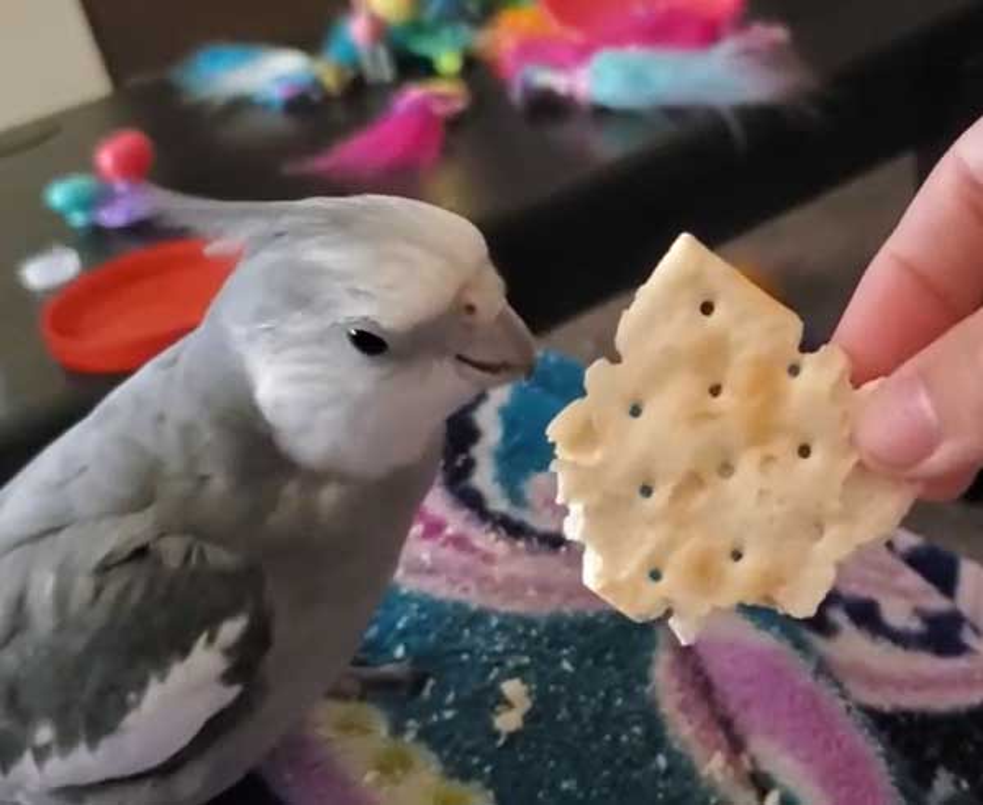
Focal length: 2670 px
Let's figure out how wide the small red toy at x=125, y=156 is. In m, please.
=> 0.013 m.
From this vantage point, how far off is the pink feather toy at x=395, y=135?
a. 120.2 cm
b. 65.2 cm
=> b
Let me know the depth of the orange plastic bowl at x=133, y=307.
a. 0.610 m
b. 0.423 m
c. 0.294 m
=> a
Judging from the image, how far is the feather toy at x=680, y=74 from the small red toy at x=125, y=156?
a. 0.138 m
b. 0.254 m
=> a
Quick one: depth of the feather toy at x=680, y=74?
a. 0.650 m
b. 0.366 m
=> a
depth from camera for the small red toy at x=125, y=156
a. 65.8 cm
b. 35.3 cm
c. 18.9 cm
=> a
